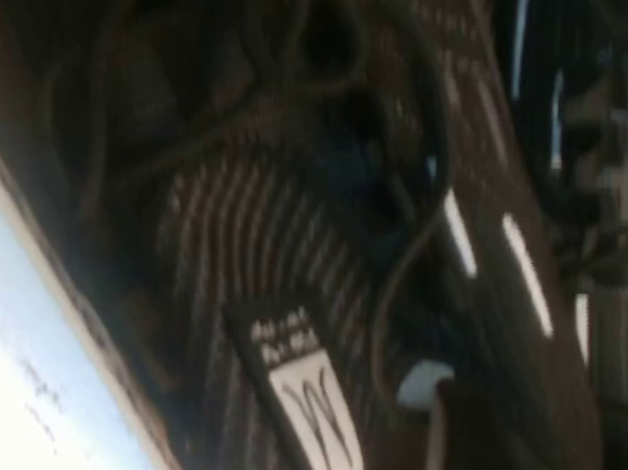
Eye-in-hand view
Q1. How far back from the lens is the spot at pixel (219,271)?
A1. 15.9 centimeters

Q2. Would you say the spot at pixel (523,463) or the spot at pixel (296,173) is farther from the camera?
A2. the spot at pixel (296,173)

Q3. From the camera, how far is the spot at pixel (488,112)?
A3. 18.5 centimeters

